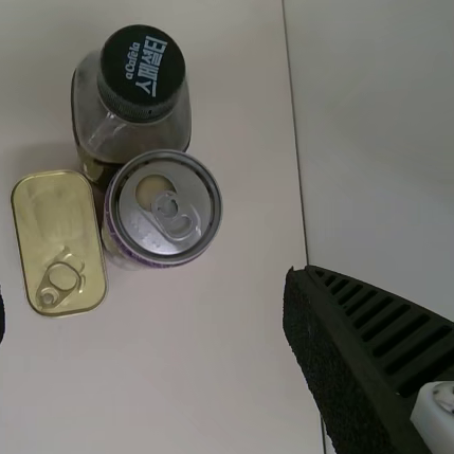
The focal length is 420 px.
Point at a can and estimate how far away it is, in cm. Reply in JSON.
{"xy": [162, 221], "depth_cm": 19.6}
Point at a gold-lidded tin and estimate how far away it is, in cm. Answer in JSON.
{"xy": [53, 205], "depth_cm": 28.5}
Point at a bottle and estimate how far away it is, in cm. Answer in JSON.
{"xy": [131, 108], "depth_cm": 18.7}
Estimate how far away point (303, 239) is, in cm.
37.3
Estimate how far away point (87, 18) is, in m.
0.345
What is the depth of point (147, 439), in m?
0.336
